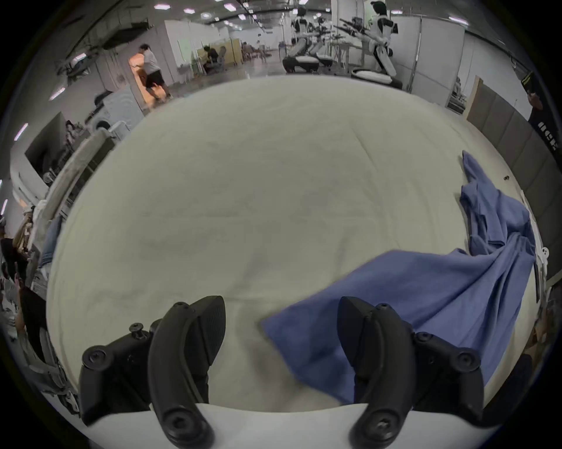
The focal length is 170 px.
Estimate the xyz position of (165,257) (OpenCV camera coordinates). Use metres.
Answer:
(-0.122, 0.034, 0.146)

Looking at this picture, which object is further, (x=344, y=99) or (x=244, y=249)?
(x=344, y=99)

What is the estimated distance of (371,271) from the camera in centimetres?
12.4

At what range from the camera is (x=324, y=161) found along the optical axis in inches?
7.84

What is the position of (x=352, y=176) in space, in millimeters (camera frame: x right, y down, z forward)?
(86, -60, 183)

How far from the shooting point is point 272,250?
0.469ft

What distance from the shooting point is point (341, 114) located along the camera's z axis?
279 mm

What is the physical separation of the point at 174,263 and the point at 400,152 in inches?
13.64

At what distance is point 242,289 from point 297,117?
30.7cm

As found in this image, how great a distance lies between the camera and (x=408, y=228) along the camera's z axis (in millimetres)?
143

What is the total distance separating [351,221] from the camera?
0.498 feet

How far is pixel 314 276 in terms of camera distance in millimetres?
129

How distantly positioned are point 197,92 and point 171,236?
2.675 ft

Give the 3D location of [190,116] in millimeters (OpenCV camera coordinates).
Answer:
(-258, -310, 360)

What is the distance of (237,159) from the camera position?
216 mm

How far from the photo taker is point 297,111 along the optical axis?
0.291 m

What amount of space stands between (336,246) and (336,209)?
0.133 feet

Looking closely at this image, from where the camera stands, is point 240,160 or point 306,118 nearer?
point 240,160

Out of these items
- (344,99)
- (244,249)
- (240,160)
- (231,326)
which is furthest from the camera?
(344,99)

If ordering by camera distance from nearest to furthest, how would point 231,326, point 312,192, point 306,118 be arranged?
point 231,326 → point 312,192 → point 306,118

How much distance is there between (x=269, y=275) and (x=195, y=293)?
69 mm

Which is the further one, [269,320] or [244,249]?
[244,249]
